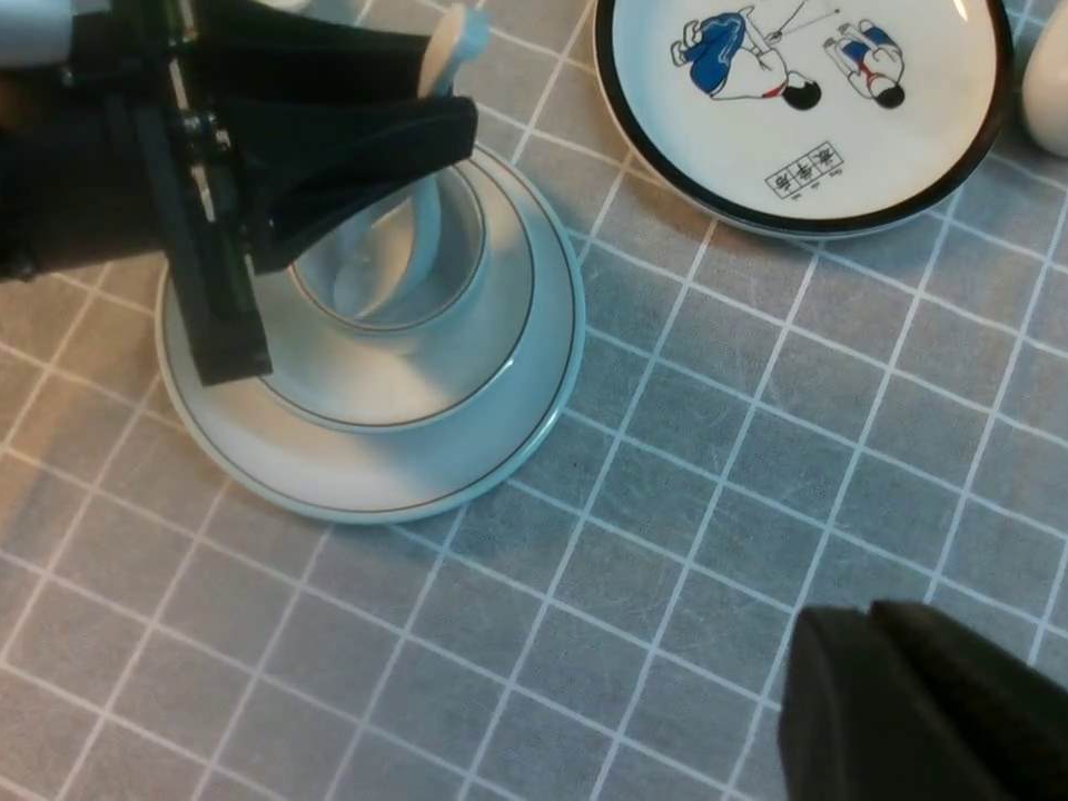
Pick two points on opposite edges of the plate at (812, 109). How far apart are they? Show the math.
True span: about 17.4 cm
Edge pixels: (615, 118), (1004, 118)
Span in the image = 1004 - 615 = 389 px
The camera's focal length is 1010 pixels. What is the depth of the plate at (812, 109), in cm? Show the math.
Distance from the camera = focal length * true span / span in the image = 1010 * 17.4 / 389 = 45.2 cm
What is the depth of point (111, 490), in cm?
42.9
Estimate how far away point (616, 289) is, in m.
0.455
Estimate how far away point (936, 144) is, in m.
0.461
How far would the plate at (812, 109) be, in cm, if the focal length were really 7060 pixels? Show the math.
Distance from the camera = focal length * true span / span in the image = 7060 * 17.4 / 389 = 315.8 cm
